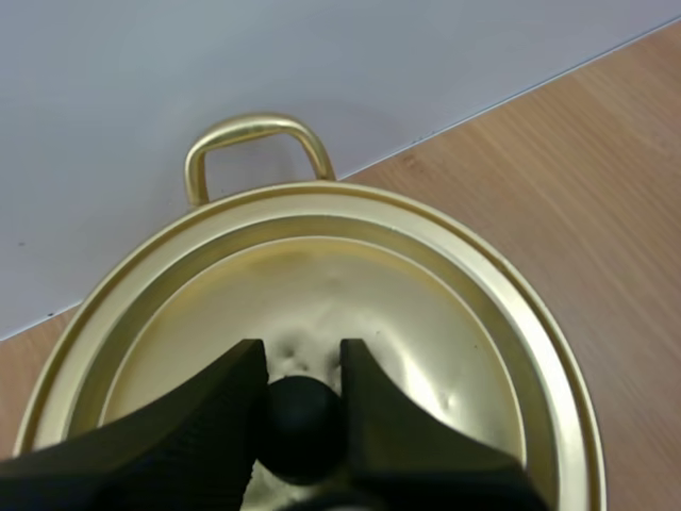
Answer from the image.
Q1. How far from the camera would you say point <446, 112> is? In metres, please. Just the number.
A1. 0.242

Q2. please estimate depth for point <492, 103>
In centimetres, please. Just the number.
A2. 26.1

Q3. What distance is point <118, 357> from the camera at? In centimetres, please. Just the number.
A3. 13.6

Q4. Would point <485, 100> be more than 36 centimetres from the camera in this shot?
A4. No.

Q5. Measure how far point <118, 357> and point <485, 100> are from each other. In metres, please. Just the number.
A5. 0.237

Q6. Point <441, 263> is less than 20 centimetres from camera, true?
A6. Yes.

